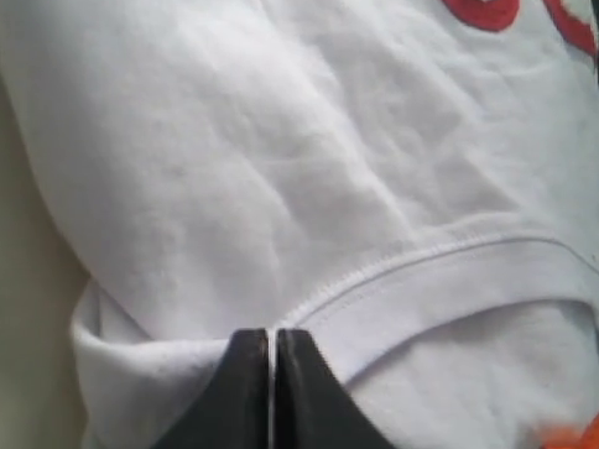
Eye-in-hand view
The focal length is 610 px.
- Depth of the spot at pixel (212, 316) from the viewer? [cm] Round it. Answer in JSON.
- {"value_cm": 13}
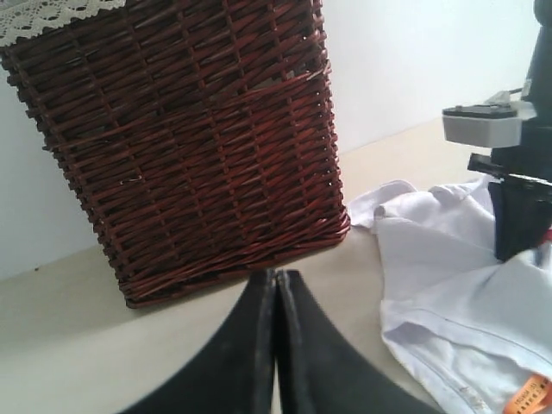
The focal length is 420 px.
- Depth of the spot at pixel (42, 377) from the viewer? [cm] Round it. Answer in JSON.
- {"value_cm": 44}
